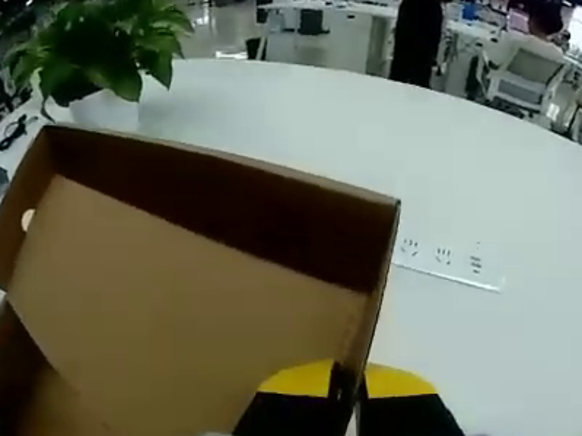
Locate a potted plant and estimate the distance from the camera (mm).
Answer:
(102,51), 376 mm

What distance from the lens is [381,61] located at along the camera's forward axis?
9.100 feet

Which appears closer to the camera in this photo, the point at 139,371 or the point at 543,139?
the point at 139,371

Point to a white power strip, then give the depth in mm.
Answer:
(449, 263), 311 mm

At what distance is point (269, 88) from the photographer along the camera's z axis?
2.244 ft

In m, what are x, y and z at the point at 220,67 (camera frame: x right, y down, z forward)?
(-0.227, -0.456, 0.846)

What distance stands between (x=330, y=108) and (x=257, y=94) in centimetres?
18.3

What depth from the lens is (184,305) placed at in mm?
176

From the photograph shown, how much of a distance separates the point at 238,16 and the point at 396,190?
5.324 meters

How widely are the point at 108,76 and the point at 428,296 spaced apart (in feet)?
1.744

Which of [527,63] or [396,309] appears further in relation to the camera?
[527,63]

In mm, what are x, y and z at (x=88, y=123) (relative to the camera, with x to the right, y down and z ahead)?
(-379, -172, 455)

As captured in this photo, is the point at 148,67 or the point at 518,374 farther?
the point at 148,67

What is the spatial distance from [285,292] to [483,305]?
9.07 inches

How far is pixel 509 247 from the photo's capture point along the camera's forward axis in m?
0.322

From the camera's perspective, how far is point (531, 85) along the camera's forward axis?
1478 mm

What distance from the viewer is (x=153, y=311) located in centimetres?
17.7

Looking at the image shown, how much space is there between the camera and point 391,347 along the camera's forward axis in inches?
9.77

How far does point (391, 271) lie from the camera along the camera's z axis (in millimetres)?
308

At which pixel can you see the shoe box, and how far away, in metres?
(183, 292), 0.181 metres
